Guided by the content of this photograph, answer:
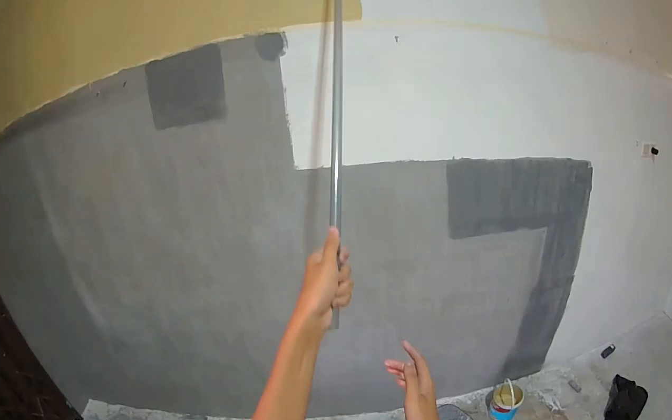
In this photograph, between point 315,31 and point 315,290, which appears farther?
point 315,31

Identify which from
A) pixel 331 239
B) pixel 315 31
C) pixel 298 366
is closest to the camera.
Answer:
pixel 298 366

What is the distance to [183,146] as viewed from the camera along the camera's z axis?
3.499 feet

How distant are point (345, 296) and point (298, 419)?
0.19 metres

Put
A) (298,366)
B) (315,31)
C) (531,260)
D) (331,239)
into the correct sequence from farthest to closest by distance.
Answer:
1. (531,260)
2. (315,31)
3. (331,239)
4. (298,366)

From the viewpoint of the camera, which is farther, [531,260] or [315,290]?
[531,260]

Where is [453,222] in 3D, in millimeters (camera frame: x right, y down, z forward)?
(466, 45, 1224)

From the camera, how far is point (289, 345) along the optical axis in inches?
15.18

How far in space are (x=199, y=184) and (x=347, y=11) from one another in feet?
2.63

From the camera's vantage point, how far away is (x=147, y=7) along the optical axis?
1.35 m

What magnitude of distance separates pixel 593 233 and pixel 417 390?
148.0 centimetres

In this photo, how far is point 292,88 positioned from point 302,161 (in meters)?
0.25

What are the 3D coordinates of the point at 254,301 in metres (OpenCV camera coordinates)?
(-0.357, 0.398, 1.349)

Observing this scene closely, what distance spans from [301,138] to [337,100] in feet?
1.83

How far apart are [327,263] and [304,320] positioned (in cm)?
8.7

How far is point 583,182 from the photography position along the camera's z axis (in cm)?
116.0

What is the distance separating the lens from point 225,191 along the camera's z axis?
3.722 ft

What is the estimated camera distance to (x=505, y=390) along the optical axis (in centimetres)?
147.7

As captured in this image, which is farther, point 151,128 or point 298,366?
point 151,128

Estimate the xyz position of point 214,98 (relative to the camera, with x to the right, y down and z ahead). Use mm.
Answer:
(-411, -386, 1011)

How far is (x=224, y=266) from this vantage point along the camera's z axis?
4.156 feet

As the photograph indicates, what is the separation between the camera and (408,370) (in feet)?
1.45

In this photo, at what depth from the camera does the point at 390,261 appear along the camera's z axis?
4.244 ft
